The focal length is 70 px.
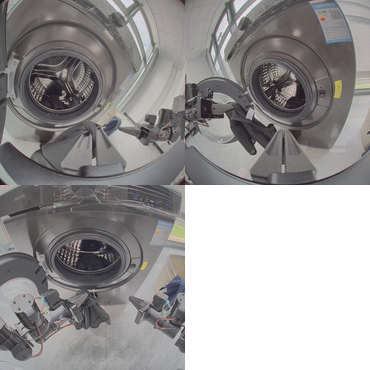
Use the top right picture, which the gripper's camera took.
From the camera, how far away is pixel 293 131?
0.37 meters

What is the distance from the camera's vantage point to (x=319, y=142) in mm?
302

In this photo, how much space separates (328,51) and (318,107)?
18.1 centimetres

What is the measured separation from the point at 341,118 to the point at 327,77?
0.541 feet

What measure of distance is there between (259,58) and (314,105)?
27.3 centimetres

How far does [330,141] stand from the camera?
0.25 m

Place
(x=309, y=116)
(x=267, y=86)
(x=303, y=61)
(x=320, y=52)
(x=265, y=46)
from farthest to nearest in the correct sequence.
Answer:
1. (x=267, y=86)
2. (x=309, y=116)
3. (x=265, y=46)
4. (x=303, y=61)
5. (x=320, y=52)

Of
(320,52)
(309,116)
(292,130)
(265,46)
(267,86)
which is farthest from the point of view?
(267,86)

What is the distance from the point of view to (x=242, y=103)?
14.82 inches

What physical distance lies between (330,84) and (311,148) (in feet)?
1.67

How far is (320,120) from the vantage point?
0.22m

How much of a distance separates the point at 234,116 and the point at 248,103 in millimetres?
264

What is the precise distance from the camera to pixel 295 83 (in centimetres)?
53.4

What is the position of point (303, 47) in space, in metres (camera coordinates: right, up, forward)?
(0.066, 0.117, 0.145)

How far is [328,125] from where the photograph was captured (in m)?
0.21

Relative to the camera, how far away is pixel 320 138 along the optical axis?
277 mm

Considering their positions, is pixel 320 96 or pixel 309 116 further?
pixel 309 116

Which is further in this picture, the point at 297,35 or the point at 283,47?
the point at 283,47

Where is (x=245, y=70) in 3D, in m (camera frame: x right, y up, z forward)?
(-0.162, 0.114, 0.318)

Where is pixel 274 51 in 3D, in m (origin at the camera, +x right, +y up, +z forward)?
(-0.010, 0.135, 0.195)

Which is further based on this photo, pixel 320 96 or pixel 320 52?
pixel 320 96

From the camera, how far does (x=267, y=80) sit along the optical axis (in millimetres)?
631

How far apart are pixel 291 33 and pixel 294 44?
3.0 centimetres
